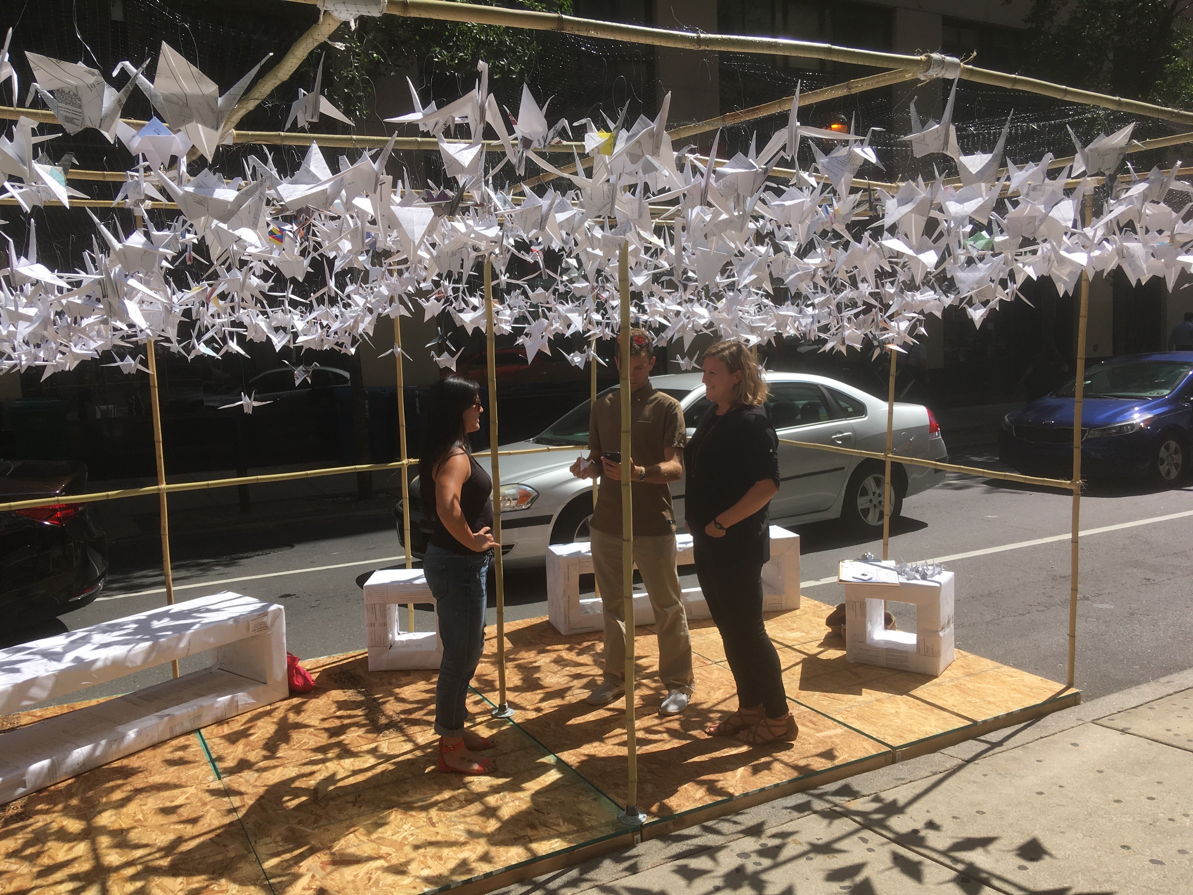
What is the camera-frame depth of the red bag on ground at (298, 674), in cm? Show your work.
Edge pixels: (291, 653), (294, 691)
Physical size parallel to the image plane ≈ 22.0 cm
Size in the image = √((294 - 291)² + (691 - 653)²) = 38 px
Focal length ≈ 900 px
Distance = focal length × physical size / size in the image = 900 × 22.0 / 38 = 521.1 cm
